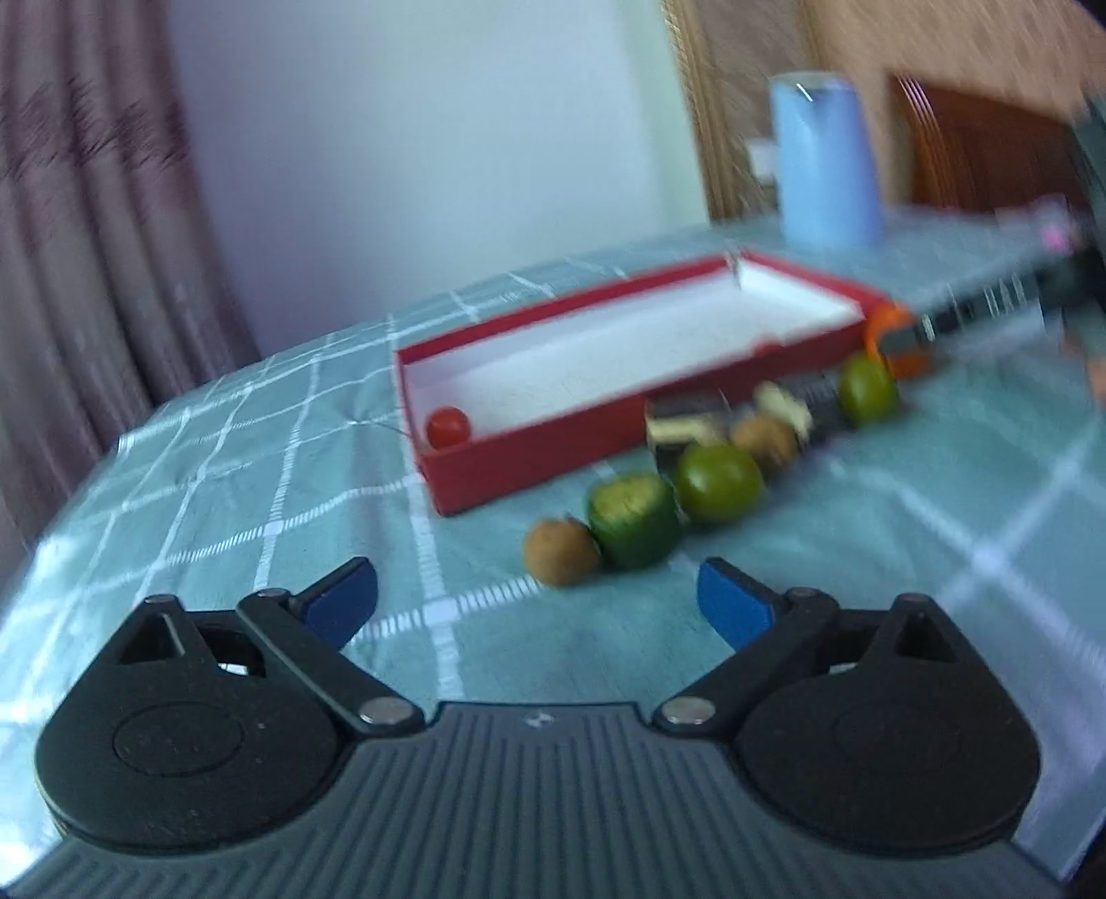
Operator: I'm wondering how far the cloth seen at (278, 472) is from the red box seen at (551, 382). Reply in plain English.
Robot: Close to 0.199 meters.
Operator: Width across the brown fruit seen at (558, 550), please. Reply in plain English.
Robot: Maybe 0.027 meters.
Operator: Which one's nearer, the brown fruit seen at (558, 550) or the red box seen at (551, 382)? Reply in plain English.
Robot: I'd say the brown fruit.
